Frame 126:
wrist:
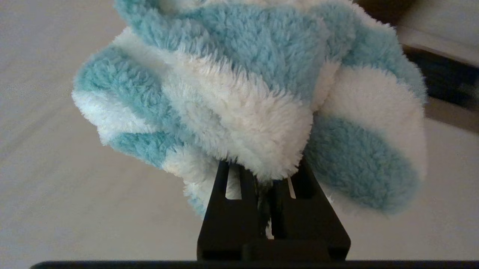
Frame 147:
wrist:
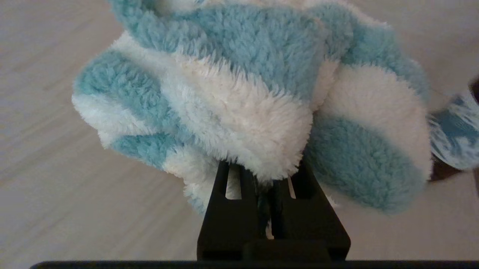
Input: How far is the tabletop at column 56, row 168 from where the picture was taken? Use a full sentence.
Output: In this image, the depth of the tabletop at column 56, row 168 is roughly 6.7 inches.
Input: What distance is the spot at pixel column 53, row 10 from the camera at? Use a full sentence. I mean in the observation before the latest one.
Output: In camera coordinates, the spot at pixel column 53, row 10 has a depth of 13.4 inches.
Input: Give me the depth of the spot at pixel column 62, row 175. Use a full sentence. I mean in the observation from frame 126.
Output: The distance from the camera to the spot at pixel column 62, row 175 is 9.1 inches.
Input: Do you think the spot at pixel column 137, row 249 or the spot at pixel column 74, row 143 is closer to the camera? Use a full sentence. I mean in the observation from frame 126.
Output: The nearer to the camera, of the spot at pixel column 137, row 249 and the spot at pixel column 74, row 143, is the spot at pixel column 137, row 249.
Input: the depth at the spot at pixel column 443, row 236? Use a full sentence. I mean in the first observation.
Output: From where the picture was taken, the spot at pixel column 443, row 236 is about 9.7 inches away.
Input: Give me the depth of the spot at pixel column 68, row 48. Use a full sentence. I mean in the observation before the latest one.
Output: The picture puts the spot at pixel column 68, row 48 at a depth of 12.2 inches.
